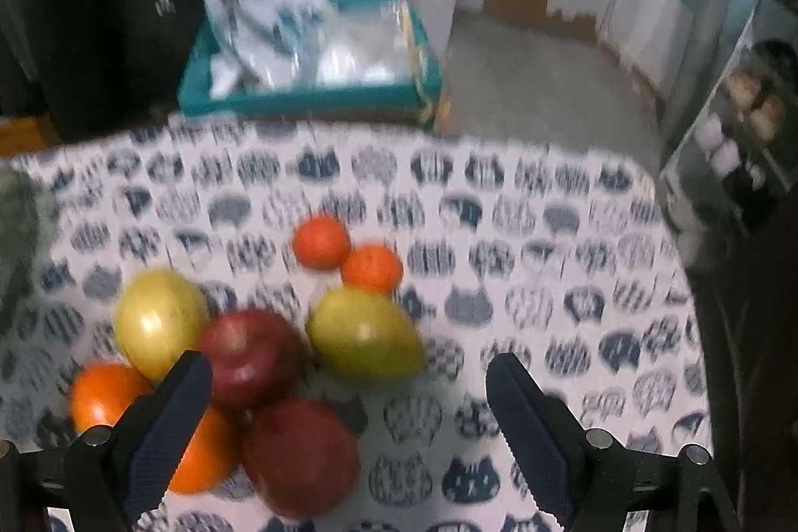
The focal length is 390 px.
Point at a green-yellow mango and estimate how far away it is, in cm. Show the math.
Pixel: (367, 333)
Opposite edges: (306, 323), (424, 348)
Span in the image = sqrt((424 - 306)^2 + (348 - 323)^2) = 121 px
Real span: about 7.7 cm
Depth = focal length * real span / span in the image = 390 * 7.7 / 121 = 24.8 cm
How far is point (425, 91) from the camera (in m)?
0.47
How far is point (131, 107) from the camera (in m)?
0.73
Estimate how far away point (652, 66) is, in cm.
107.9
